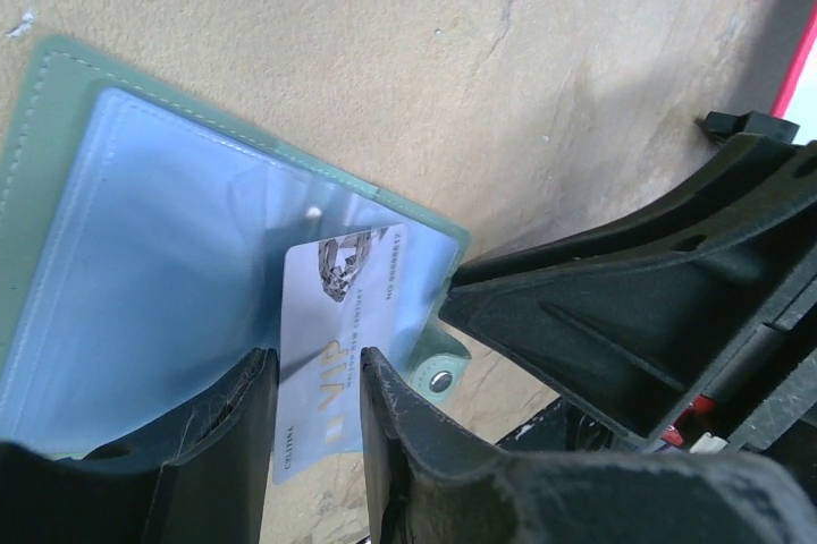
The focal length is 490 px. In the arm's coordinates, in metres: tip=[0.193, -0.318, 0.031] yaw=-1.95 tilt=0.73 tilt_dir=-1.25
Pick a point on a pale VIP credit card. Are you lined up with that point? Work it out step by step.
Pale VIP credit card: pixel (340, 274)
Spot straight below the gripper: (305, 349)
Error right in the image ~ 0.015 m
Error up in the image ~ 0.021 m
Image right, in the arm's axes = (cos(yaw), sin(yaw)) = (cos(-1.95), sin(-1.95)) = (-0.370, -0.929)
Image up, in the arm's axes = (-sin(yaw), cos(yaw)) = (0.929, -0.370)
Move = error right * image right + error up * image up = 0.015 * (-0.370, -0.929) + 0.021 * (0.929, -0.370) = (0.014, -0.022) m
New position = tip + move = (0.193, -0.318) + (0.014, -0.022) = (0.207, -0.340) m
Length of the move = sqrt(0.014**2 + (-0.022)**2) = 0.026 m
Lined up (within 0.02 m)? 0.026 >= 0.02, so no
